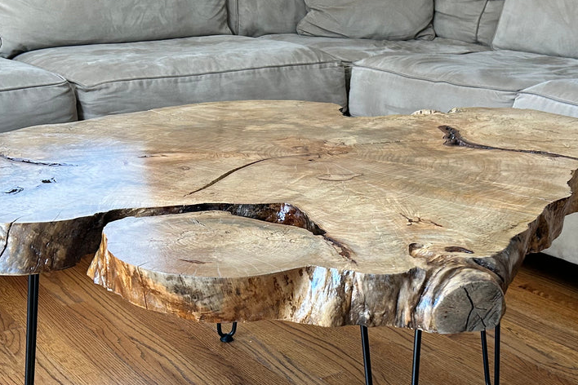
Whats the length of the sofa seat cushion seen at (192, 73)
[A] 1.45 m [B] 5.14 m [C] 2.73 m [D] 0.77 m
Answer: [D]
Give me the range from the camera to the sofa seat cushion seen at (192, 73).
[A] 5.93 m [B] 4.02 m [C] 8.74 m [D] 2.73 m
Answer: [D]
